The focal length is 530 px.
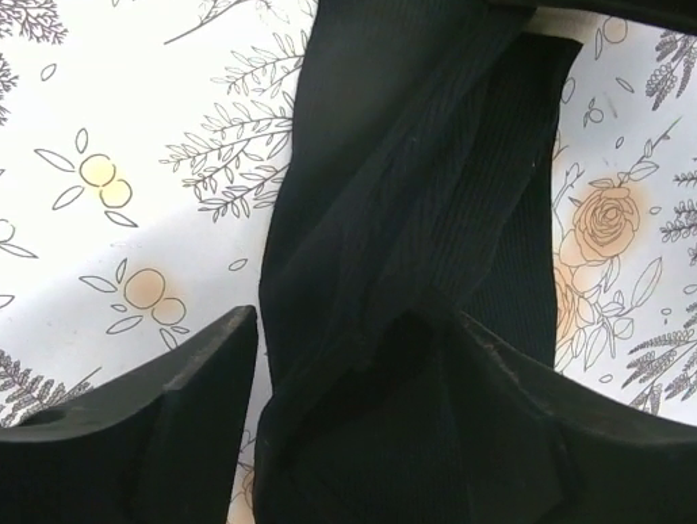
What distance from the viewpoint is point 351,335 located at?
145 millimetres

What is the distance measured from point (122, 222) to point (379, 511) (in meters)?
0.123

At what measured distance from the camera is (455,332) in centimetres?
13.2

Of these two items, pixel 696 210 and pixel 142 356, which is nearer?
pixel 142 356

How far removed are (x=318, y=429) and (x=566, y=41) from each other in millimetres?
140

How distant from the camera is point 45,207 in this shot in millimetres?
150

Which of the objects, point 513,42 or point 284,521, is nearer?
point 513,42

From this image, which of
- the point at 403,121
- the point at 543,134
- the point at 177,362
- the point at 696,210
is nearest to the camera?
the point at 177,362

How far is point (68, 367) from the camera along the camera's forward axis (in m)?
0.160

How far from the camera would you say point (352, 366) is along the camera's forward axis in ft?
0.498

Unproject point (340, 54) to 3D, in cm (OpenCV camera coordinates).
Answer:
(-0.2, -5.8, 14.7)

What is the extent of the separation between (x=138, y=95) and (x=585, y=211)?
150 millimetres

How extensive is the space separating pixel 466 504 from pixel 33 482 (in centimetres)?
15.9

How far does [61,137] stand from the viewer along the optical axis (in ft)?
0.482

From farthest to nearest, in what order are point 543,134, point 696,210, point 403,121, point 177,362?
point 696,210
point 543,134
point 403,121
point 177,362

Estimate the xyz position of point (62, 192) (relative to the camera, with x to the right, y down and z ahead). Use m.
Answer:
(-0.081, -0.020, 0.150)

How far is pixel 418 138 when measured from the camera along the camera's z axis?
0.138 m

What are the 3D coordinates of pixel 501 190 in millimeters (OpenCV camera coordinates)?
(45, -21, 156)

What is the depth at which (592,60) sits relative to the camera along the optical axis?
17.4 cm

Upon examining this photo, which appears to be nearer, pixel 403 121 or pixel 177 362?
pixel 177 362

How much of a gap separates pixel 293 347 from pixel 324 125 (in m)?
0.066

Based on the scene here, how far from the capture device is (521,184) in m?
0.160

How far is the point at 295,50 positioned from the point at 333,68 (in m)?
0.015
